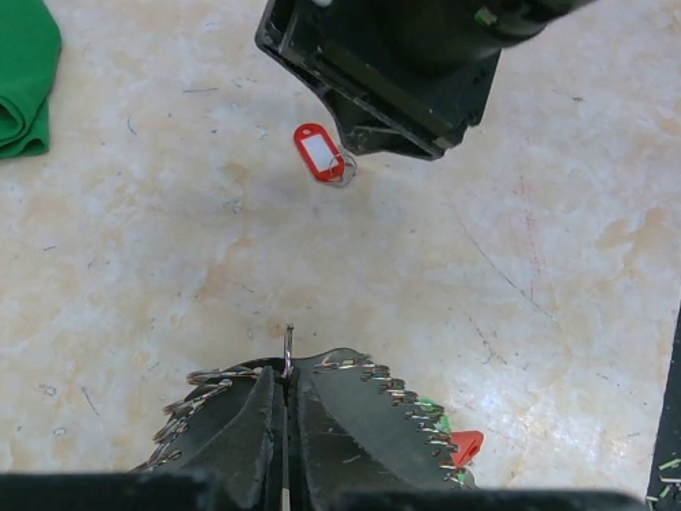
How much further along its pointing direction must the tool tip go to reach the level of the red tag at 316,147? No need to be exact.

23 cm along the approach axis.

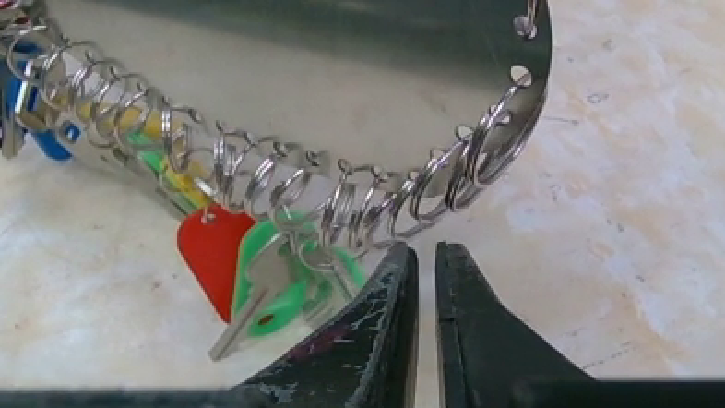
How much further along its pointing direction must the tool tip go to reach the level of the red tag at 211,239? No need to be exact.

3 cm along the approach axis.

